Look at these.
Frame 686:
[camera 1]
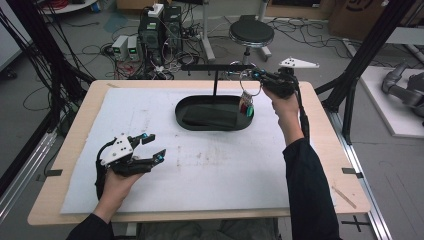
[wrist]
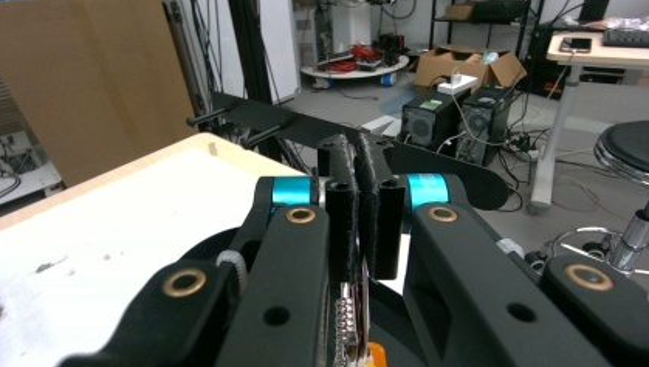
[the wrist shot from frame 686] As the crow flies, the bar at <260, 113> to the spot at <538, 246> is 1.3 meters.
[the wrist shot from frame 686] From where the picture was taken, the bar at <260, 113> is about 0.3 meters away.
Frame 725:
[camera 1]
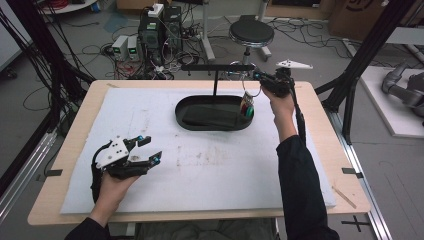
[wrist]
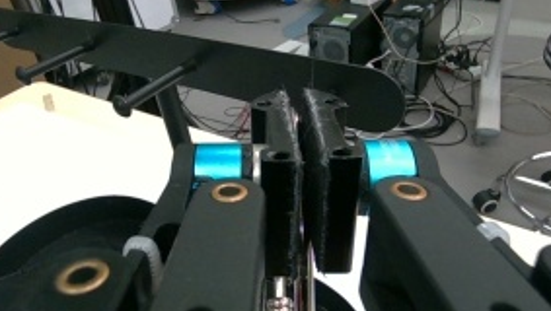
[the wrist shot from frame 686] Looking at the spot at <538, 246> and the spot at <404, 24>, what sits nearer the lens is the spot at <538, 246>.
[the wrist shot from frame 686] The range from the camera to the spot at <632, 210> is 1.4 meters.
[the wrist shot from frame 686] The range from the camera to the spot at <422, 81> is 2.5 meters.
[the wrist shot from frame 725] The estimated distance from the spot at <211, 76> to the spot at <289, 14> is 2.6 meters.
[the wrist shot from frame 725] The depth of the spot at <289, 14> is 2.6 meters.
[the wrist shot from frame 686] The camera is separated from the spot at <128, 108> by 1.7 meters.
